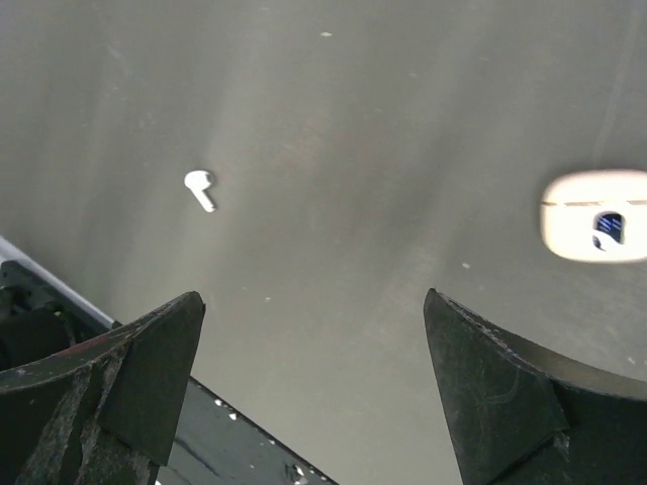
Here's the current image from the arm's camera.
the earbud at x=200, y=189 depth value:
12 inches
distance from the earbud at x=200, y=189 to the spot at pixel x=59, y=74:
7 inches
farther one between the spot at pixel x=59, y=74 and the spot at pixel x=324, y=282:
the spot at pixel x=59, y=74
further back: the spot at pixel x=487, y=460 or the spot at pixel x=506, y=50:
the spot at pixel x=506, y=50
